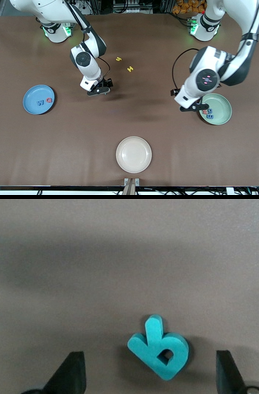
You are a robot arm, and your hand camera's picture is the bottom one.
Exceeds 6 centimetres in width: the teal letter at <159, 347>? nope
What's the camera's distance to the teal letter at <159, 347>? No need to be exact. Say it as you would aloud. seventeen centimetres
